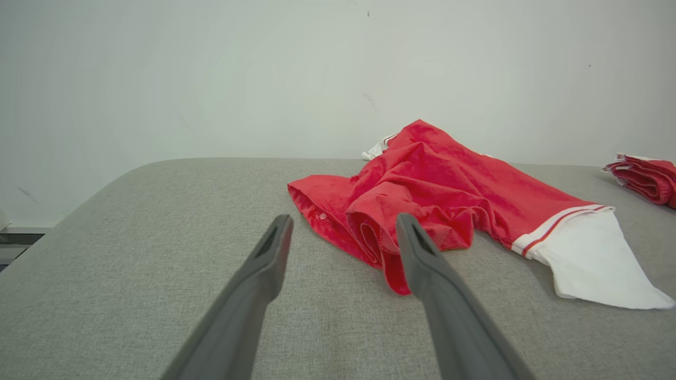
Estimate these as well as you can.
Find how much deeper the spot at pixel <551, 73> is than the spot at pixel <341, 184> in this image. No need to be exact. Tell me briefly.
Looks like 29 cm.

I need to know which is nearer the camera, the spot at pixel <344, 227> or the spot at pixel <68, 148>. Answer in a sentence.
That's the spot at pixel <344, 227>.

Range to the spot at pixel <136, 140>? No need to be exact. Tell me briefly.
61 cm from the camera.

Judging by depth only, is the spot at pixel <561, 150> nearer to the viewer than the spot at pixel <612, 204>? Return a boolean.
false

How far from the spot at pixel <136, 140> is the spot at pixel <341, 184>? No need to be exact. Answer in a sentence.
That's roughly 57 cm.

